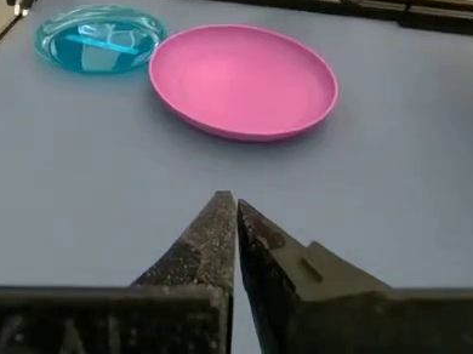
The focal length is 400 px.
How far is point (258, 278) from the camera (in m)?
0.08
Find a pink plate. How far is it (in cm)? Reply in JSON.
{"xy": [244, 81], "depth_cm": 42.8}
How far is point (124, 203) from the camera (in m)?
0.30
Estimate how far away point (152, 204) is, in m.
0.30
